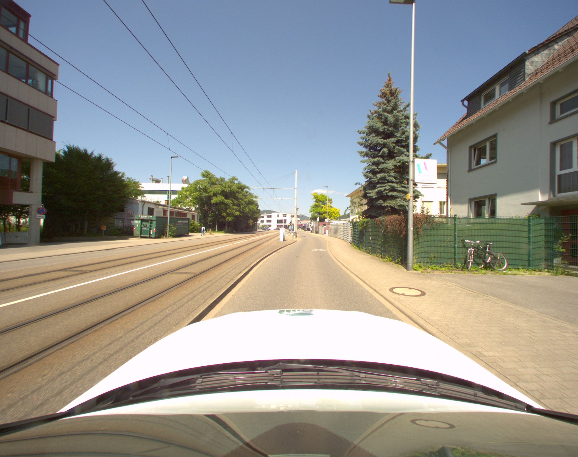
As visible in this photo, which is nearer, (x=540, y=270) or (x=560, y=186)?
(x=540, y=270)

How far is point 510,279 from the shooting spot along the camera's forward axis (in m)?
6.10

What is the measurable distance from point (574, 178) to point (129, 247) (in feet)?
76.7

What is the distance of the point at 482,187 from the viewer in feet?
38.3

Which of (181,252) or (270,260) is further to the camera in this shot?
(181,252)

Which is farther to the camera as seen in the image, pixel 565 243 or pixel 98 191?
pixel 98 191

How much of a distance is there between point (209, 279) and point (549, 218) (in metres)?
11.1

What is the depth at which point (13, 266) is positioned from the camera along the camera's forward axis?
7.71 meters

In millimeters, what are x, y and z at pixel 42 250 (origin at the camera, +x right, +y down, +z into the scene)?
(-13727, 1279, 11852)

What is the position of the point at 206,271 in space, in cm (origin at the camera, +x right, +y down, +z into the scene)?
(-267, 134, 669)

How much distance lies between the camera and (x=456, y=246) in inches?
299

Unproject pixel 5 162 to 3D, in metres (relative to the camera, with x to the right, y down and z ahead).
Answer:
(-24.71, -5.50, 18.55)

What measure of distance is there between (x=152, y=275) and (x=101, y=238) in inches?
931

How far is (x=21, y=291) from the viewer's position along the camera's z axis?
4.35 metres

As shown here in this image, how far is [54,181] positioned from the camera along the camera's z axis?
20359mm

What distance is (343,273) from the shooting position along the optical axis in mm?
7092

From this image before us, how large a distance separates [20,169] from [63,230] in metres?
9.67

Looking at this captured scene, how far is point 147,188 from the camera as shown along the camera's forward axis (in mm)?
51363

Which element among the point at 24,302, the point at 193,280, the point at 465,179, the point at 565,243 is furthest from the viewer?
the point at 465,179

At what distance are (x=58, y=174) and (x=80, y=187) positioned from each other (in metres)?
1.82

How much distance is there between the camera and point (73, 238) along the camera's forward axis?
23.1 meters

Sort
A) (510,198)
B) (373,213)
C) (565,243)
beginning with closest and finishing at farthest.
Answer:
(565,243)
(510,198)
(373,213)

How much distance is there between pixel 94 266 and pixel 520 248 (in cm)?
1447
